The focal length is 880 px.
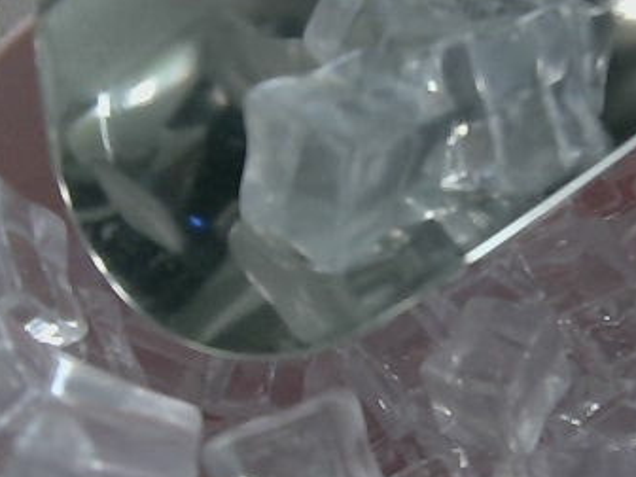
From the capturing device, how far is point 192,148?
0.583ft

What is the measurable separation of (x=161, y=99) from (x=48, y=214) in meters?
0.036

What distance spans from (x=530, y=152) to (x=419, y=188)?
0.020 metres

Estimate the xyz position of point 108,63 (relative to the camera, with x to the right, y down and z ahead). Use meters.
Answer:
(-0.041, -0.034, 0.181)

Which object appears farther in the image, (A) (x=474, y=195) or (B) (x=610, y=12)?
(B) (x=610, y=12)

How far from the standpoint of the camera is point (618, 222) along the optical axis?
0.209m

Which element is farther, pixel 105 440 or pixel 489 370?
pixel 489 370

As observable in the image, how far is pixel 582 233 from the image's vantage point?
8.19 inches

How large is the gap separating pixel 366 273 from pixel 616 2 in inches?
3.08

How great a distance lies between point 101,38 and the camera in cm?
18.1

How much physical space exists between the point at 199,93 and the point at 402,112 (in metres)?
0.049

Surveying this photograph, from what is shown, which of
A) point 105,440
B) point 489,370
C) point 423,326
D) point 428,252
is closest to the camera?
point 105,440

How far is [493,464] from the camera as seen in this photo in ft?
0.563

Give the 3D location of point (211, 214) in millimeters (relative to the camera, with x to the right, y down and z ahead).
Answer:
(-20, -4, 173)

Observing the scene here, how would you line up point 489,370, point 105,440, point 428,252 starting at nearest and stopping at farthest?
point 105,440
point 428,252
point 489,370

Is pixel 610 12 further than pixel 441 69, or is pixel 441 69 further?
pixel 610 12

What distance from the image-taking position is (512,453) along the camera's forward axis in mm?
167

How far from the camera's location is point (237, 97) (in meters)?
0.181

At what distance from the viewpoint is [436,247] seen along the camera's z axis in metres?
0.151

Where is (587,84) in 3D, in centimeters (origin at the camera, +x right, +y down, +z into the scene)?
(4.9, -2.8, 15.6)

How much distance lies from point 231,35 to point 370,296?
0.220 ft

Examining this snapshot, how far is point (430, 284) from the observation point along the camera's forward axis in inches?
5.75

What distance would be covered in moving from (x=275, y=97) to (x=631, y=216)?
0.100m
